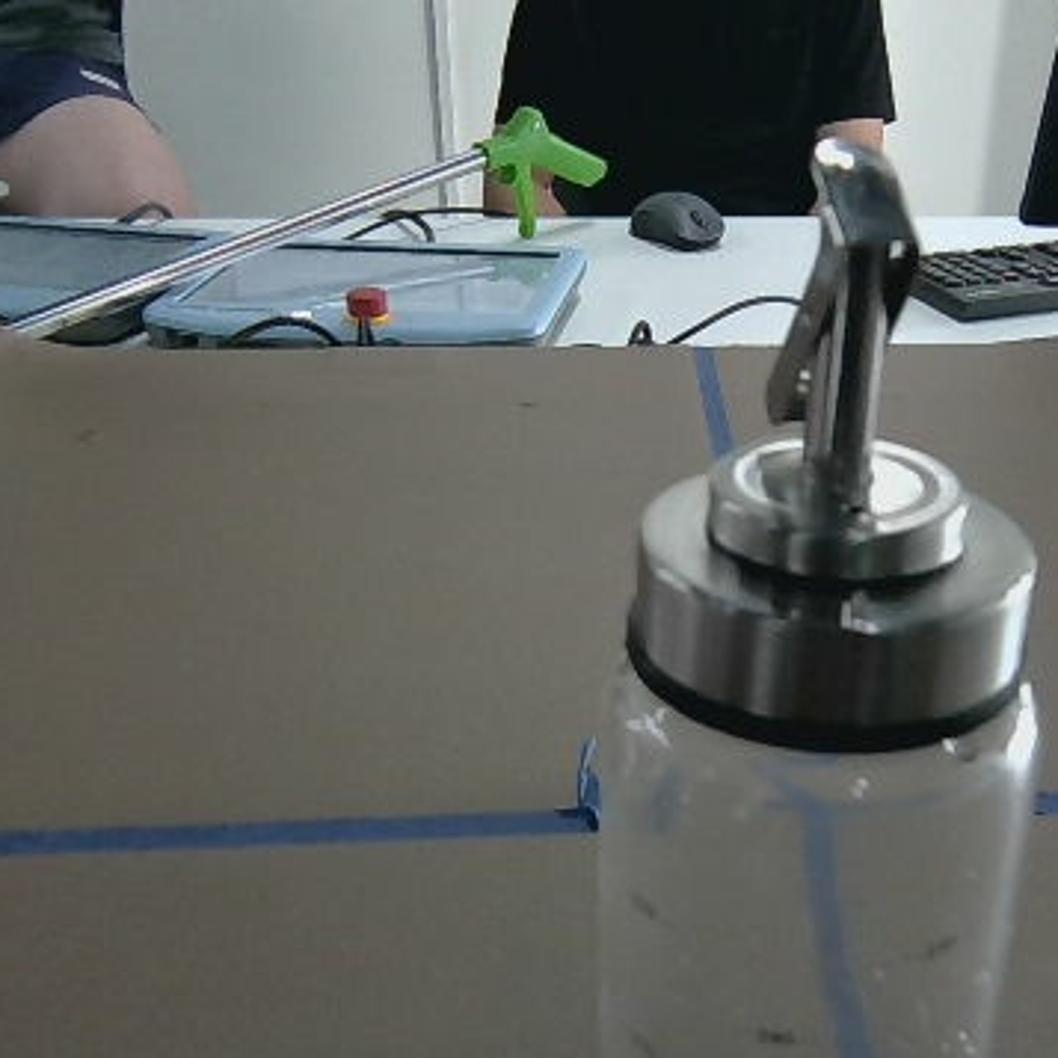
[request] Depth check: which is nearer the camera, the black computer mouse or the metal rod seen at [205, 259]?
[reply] The metal rod
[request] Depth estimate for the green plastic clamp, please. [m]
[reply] Approximately 1.254 m
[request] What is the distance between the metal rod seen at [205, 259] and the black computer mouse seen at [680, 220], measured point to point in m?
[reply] Approximately 0.446 m
